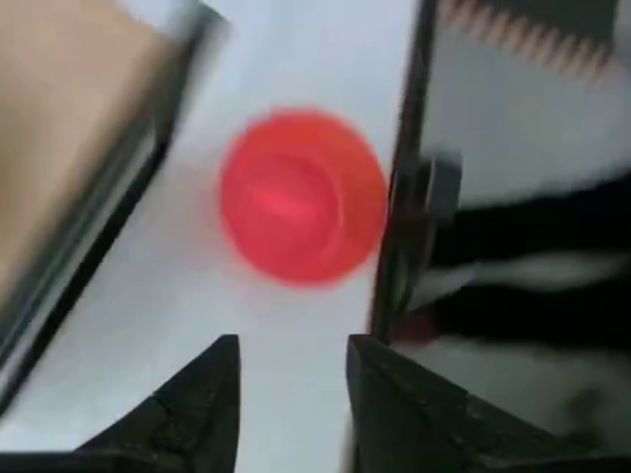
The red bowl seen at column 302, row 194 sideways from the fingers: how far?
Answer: 3.0 centimetres to the right
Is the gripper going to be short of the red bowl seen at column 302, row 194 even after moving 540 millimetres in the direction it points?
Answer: no
